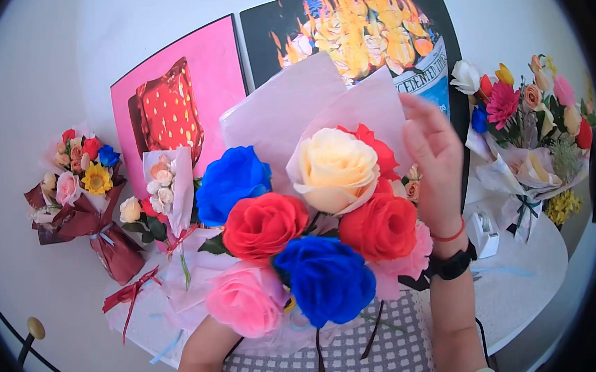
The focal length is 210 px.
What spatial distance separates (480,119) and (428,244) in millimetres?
345

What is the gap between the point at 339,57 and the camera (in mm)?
335

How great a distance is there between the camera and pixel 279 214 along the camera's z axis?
135 millimetres

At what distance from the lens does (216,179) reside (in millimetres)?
144

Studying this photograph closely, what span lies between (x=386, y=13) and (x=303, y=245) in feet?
1.438

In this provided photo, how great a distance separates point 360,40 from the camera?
1.034ft

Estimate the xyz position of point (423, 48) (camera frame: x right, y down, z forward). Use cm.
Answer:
(25.6, -26.5, 29.9)

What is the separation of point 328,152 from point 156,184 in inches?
16.03

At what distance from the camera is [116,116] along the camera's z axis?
1.349 feet

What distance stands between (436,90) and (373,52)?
152 mm

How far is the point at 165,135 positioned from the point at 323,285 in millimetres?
488

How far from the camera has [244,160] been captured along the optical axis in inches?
5.67

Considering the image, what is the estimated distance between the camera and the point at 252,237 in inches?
5.17

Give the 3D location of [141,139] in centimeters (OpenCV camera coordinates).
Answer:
(-40.8, -11.7, 43.2)

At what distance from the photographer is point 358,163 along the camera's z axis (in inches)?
5.09

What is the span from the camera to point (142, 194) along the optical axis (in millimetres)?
471

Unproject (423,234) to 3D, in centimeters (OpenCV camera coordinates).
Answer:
(9.8, 3.8, 14.1)
